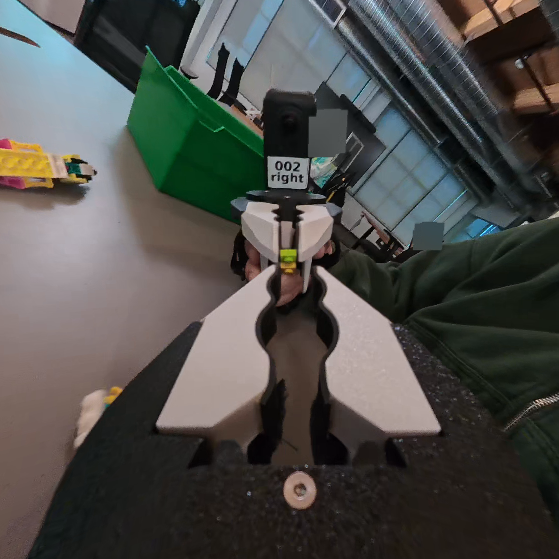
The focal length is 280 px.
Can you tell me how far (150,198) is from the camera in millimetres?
321

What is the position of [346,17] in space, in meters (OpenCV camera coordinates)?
(1.200, -4.521, 5.089)

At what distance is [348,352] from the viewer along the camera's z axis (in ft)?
0.27

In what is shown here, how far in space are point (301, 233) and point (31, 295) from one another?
0.15m

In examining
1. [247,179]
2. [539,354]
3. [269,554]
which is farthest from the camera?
[247,179]

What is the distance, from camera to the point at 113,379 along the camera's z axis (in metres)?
0.15

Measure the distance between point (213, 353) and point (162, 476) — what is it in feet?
0.11

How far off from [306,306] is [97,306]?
0.24 metres

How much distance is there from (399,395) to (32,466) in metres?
0.13

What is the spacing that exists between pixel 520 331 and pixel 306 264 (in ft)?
0.72

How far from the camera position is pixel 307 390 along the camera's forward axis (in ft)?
0.78

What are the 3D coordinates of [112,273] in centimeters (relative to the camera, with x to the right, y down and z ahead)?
(-11.4, -0.3, 20.2)

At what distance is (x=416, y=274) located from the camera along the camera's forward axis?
0.41 metres

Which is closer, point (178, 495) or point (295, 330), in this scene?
point (178, 495)

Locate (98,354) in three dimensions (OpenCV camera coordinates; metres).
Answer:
(-0.095, 0.040, 0.152)

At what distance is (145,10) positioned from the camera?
5.389 feet

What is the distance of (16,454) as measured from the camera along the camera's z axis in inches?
4.11

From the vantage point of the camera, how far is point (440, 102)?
15.011 ft

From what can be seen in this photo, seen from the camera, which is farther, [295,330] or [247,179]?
[247,179]

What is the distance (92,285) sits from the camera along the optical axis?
184 millimetres

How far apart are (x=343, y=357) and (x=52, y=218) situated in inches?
8.85

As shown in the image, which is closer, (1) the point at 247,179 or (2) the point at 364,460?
(2) the point at 364,460

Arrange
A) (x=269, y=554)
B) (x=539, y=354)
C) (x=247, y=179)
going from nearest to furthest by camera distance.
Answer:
(x=269, y=554)
(x=539, y=354)
(x=247, y=179)
